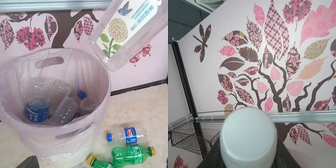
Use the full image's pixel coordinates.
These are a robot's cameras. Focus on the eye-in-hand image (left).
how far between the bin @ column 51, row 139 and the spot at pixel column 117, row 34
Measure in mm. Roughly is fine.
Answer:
211
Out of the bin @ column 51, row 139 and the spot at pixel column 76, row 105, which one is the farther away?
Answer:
spot at pixel column 76, row 105
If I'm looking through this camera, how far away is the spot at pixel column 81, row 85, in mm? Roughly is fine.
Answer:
511
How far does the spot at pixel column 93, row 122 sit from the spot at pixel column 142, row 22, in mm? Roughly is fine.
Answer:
219
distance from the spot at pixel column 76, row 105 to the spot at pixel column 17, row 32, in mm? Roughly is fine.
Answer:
281
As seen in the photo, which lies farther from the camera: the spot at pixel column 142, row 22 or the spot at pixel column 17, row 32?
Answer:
spot at pixel column 17, row 32
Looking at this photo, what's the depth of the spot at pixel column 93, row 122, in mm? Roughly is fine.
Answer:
297
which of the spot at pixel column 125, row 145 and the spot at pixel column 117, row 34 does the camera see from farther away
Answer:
spot at pixel column 125, row 145
